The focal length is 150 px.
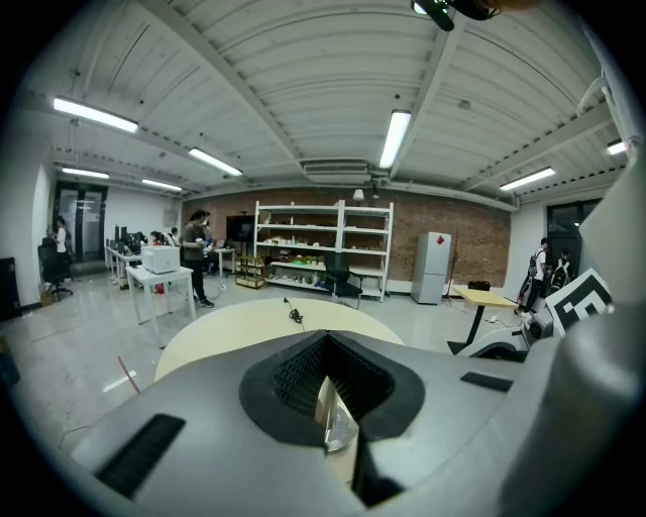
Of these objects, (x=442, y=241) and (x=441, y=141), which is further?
(x=442, y=241)

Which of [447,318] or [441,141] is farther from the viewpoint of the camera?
[447,318]

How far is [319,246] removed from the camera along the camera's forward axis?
313.0 cm

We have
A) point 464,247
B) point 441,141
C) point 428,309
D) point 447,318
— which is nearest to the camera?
point 441,141

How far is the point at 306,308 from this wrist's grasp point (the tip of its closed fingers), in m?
0.841

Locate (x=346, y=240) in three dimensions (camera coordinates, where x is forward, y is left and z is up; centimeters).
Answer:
(348.5, -51.2, 37.3)

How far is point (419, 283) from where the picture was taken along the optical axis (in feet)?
9.500

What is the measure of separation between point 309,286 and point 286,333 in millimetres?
2581

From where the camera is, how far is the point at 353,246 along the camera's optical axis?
3.167 meters

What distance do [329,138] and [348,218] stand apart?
1739mm

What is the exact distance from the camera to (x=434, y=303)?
273.1cm

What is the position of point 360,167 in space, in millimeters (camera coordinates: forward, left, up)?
(2612, -688, 1708)

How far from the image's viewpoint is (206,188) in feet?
13.286

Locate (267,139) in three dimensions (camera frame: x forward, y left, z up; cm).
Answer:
(213.4, 96.3, 199.7)

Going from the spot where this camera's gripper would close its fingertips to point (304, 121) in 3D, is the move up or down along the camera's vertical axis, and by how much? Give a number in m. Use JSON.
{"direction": "up", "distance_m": 1.964}

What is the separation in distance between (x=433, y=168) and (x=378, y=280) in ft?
8.884

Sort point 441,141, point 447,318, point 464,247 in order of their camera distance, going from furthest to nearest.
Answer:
point 464,247, point 447,318, point 441,141

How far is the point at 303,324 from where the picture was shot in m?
0.708

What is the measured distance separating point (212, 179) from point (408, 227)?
17.752 feet

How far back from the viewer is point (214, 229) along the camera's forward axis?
4.245 metres

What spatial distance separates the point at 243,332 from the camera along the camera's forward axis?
58.1cm

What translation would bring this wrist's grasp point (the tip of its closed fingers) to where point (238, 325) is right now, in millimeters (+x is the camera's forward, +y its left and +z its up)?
(516, 411, -270)

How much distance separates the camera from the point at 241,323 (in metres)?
0.648

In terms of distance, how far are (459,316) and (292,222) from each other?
3825 mm

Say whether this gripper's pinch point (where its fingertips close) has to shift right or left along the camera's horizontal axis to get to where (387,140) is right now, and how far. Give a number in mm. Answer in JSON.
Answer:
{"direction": "right", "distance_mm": 767}

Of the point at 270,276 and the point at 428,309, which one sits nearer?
the point at 428,309

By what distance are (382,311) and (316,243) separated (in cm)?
183.6
